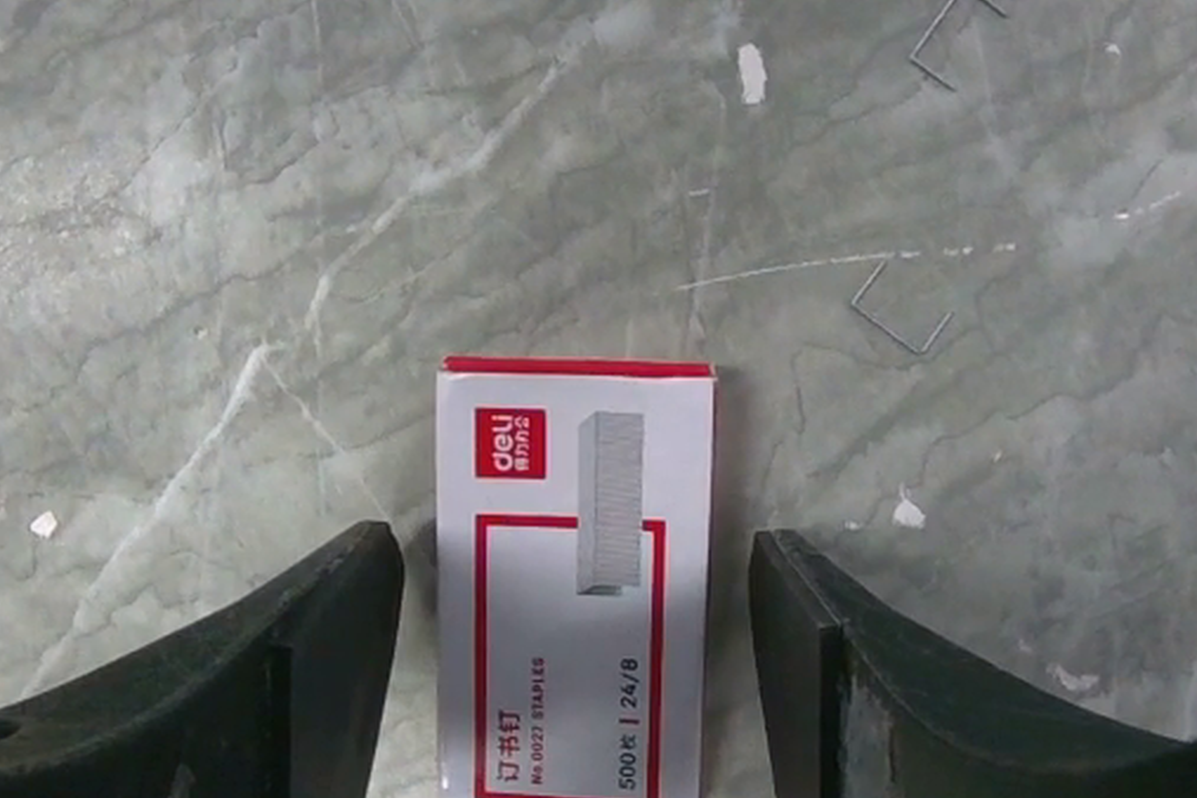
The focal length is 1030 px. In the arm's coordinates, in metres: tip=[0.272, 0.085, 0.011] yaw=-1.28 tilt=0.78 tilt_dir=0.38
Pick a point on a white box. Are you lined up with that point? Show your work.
White box: at (570, 437)
Going straight down, the gripper lands at: (574, 555)
Error right in the picture ≈ 0.000 m
Error up in the picture ≈ 0.018 m
Picture right, in the arm's axes = (cos(yaw), sin(yaw)) = (cos(-1.28), sin(-1.28)) = (0.287, -0.958)
Picture up, in the arm's axes = (-sin(yaw), cos(yaw)) = (0.958, 0.287)
Move = error right × picture right + error up × picture up = 0.000 × (0.287, -0.958) + 0.018 × (0.958, 0.287) = (0.017, 0.005) m
New position = tip + move = (0.272, 0.085) + (0.017, 0.005) = (0.289, 0.090) m
Distance to move = √(0.017² + 0.005²) = 0.018 m
Lined up (within 0.02 m)? 0.018 < 0.02, so yes
